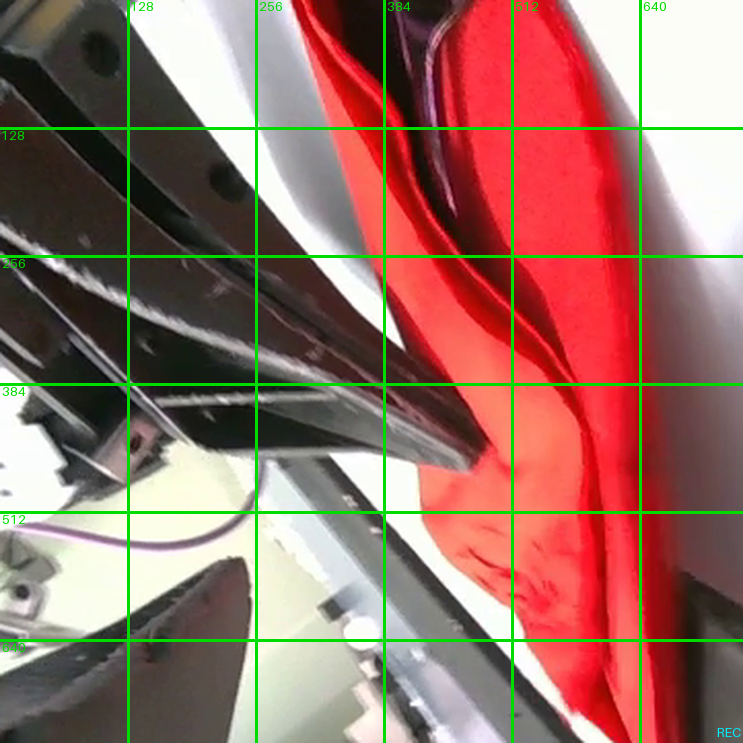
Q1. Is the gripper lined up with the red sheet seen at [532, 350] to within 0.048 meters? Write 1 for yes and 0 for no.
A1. 1

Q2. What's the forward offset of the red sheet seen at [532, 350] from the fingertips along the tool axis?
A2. 0.026 meters

